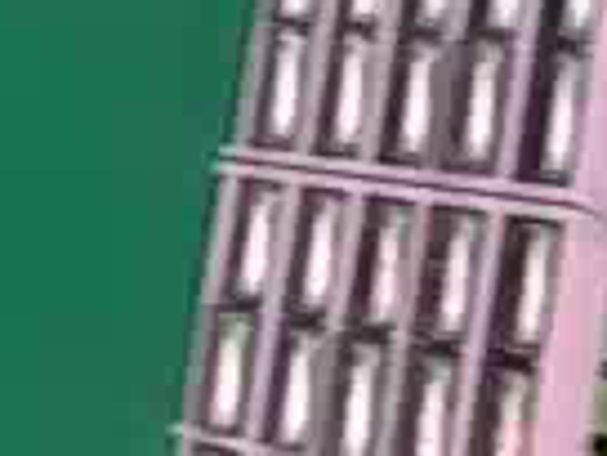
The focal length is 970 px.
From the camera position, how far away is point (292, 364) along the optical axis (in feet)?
1.835

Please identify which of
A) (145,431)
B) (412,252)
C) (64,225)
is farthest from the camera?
(145,431)

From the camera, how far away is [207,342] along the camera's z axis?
22.99 inches

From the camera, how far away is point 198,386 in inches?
23.04

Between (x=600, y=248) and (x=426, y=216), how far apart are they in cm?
11.9

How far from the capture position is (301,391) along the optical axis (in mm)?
555

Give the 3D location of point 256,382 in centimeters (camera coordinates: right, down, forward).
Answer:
(-2.6, 8.9, 56.8)

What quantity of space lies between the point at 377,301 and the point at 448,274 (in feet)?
0.147

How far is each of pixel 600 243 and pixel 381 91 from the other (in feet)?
0.526

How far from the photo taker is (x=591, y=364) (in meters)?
0.600

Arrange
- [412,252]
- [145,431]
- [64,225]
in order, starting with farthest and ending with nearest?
1. [145,431]
2. [412,252]
3. [64,225]

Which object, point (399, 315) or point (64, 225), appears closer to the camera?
point (64, 225)

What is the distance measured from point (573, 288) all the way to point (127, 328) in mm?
246

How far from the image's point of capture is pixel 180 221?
56.7 cm

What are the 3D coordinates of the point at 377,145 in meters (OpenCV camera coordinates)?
(0.043, -0.047, 0.552)

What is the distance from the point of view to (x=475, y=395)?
0.508m

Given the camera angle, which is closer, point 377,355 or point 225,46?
point 377,355

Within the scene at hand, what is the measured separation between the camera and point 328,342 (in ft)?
1.803

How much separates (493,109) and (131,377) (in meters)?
0.247

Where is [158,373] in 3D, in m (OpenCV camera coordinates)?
(-0.081, 0.083, 0.568)

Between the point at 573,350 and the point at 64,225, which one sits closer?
the point at 64,225

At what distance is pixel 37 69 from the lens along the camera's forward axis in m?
0.462

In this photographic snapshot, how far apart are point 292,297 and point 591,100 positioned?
7.95 inches
